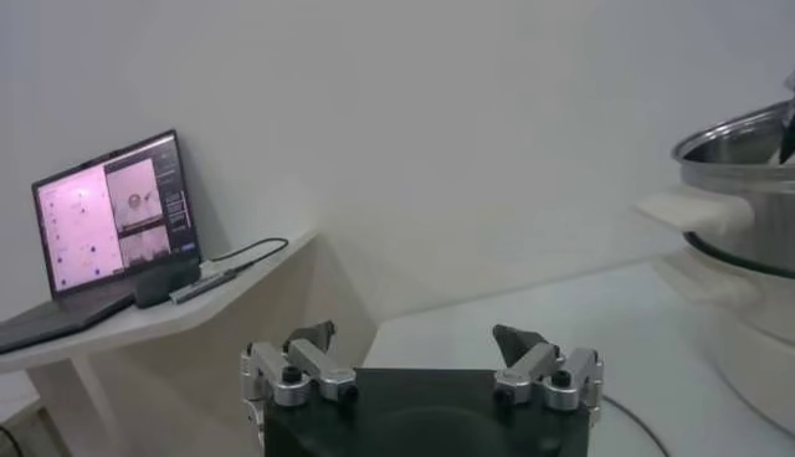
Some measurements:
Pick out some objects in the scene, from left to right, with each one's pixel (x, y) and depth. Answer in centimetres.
1. black laptop: [113, 217]; 81.6 cm
2. white electric steamer pot: [733, 206]; 27.6 cm

